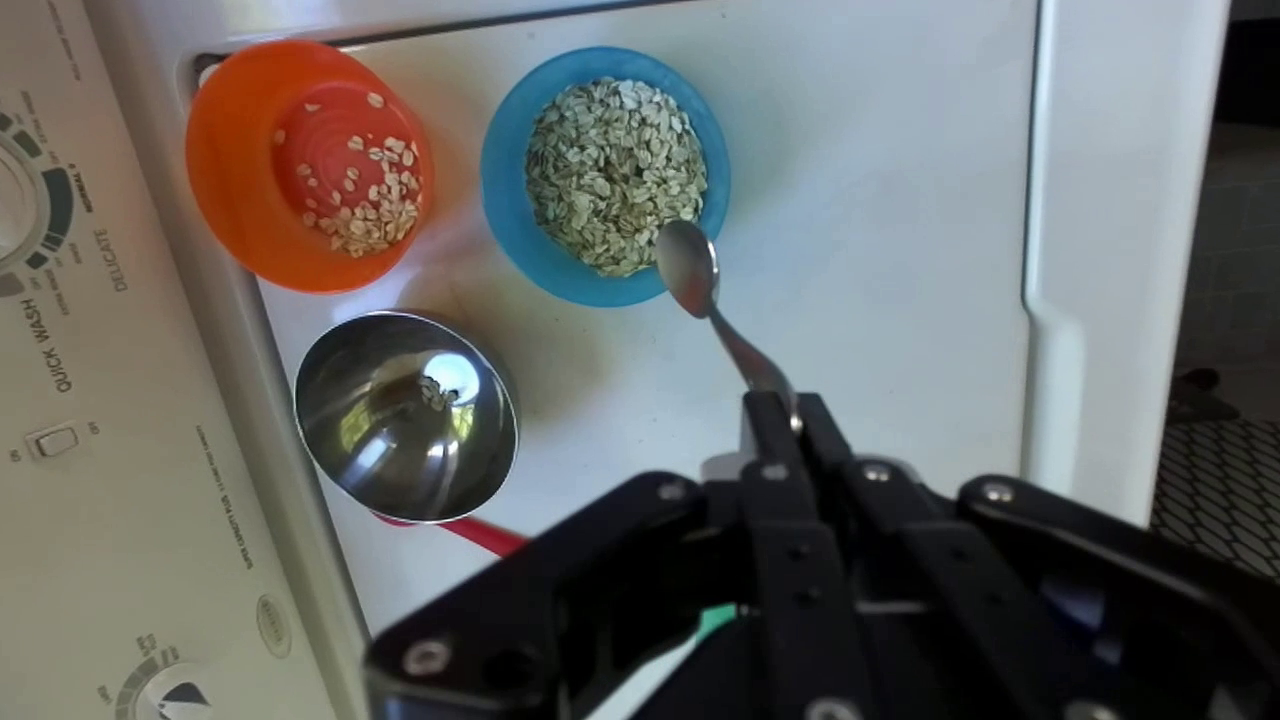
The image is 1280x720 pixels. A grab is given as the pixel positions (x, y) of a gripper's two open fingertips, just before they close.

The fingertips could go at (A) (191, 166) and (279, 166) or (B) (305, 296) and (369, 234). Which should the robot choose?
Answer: A

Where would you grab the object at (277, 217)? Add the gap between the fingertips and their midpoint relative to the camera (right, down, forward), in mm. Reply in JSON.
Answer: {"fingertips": [[273, 27], [301, 110]], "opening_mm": 39, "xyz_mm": [-180, -147, 368]}

